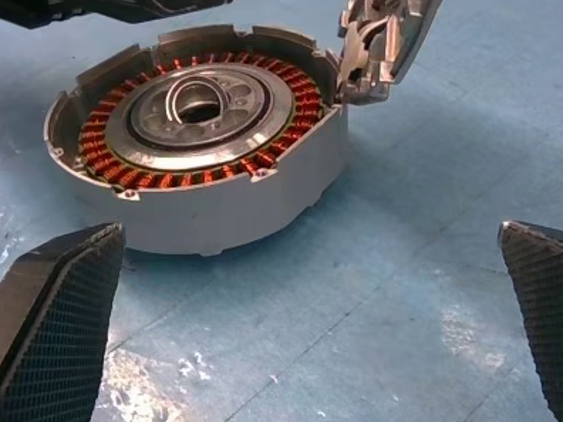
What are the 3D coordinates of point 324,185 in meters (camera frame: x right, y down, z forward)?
(0.013, -0.008, 0.170)

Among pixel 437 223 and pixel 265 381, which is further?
pixel 437 223

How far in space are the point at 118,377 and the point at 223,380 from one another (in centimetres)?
2.8

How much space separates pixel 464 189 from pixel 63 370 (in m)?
0.141

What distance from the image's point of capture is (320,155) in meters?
0.163

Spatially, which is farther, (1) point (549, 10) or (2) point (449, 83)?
(1) point (549, 10)

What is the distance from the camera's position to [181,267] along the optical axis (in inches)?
6.68

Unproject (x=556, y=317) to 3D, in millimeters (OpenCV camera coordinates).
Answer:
(42, 16, 88)

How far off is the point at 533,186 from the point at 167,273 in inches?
4.62

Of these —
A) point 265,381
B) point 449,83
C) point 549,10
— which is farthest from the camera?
point 549,10

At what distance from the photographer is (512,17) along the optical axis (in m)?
0.264

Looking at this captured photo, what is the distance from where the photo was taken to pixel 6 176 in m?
0.211

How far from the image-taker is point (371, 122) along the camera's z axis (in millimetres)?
212

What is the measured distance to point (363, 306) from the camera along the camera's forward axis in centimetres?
15.4

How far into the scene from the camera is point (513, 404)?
0.429 ft

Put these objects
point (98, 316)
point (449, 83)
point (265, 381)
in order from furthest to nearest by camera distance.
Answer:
point (449, 83) → point (265, 381) → point (98, 316)

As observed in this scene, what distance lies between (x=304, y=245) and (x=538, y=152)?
87mm

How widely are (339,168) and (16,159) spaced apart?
133 mm

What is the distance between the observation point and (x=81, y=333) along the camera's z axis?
0.082 m

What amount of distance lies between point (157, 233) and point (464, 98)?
0.133 metres

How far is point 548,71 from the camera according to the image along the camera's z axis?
0.744 feet

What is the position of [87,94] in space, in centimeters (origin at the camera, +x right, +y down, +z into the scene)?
(-6.6, -4.0, 18.4)
